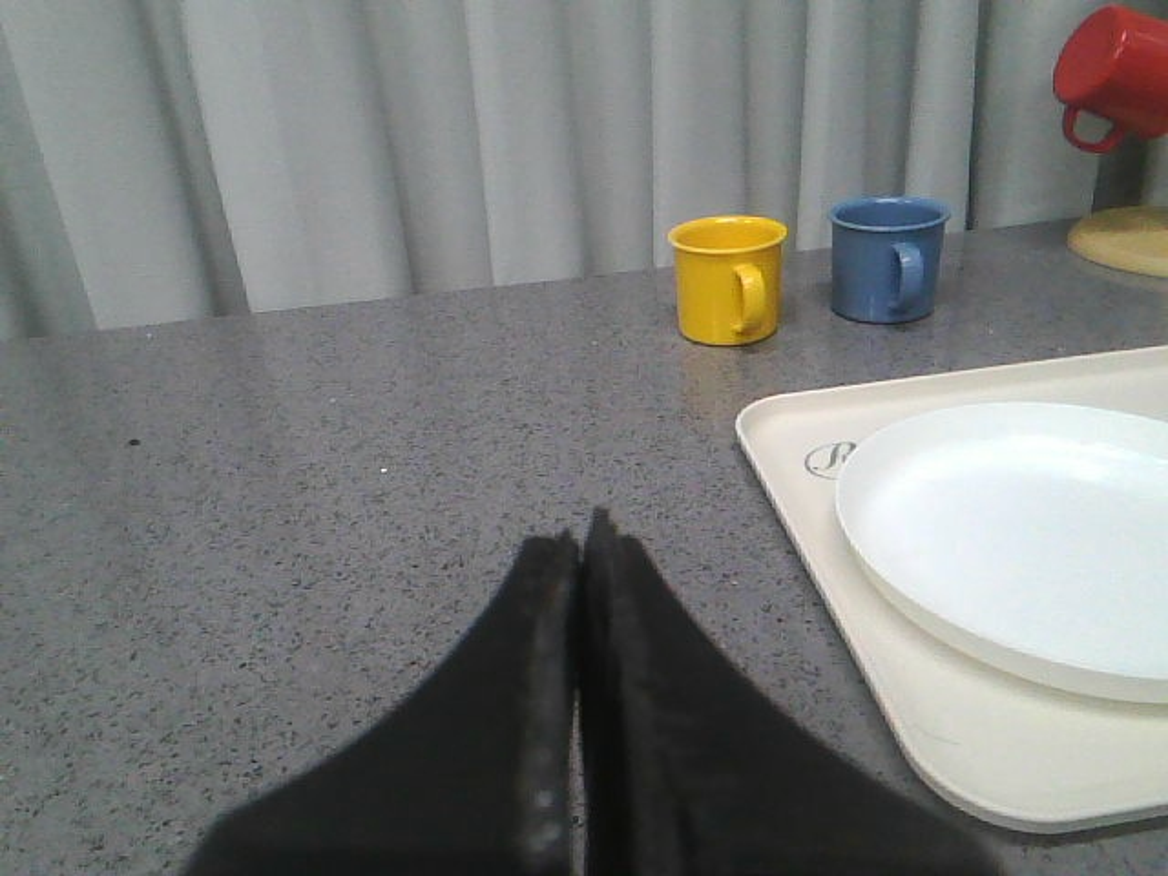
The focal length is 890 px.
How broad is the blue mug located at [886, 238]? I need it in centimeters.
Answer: About 6.6 centimeters, judging by the image.
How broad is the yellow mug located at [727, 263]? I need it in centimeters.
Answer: About 6.6 centimeters, judging by the image.
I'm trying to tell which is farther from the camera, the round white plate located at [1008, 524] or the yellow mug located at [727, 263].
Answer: The yellow mug, I'd say.
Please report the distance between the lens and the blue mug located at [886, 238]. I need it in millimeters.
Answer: Looks like 564 millimeters.
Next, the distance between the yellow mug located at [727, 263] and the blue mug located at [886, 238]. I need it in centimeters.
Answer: About 10.3 centimeters, straight-line.
